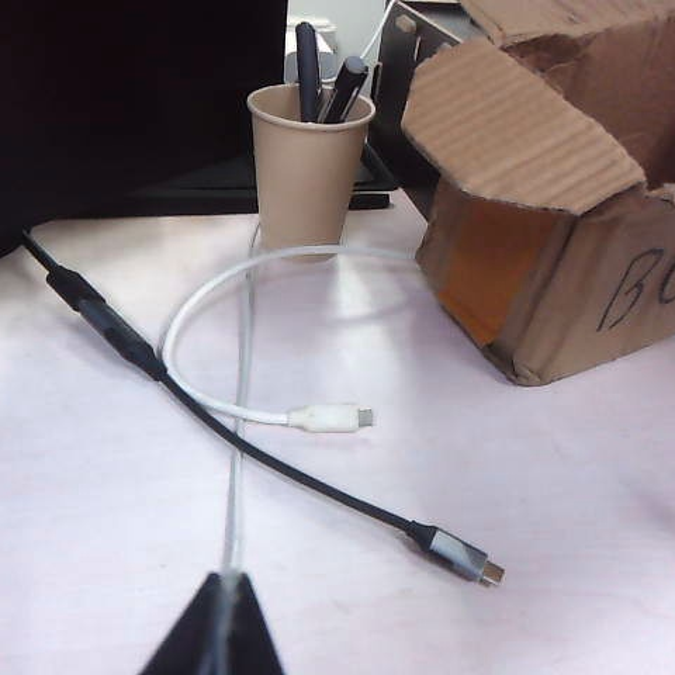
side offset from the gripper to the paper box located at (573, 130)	4.4 in to the right.
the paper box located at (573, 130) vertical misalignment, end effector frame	1.2 in up.
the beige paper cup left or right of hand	Right.
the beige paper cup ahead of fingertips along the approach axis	11.8 in.
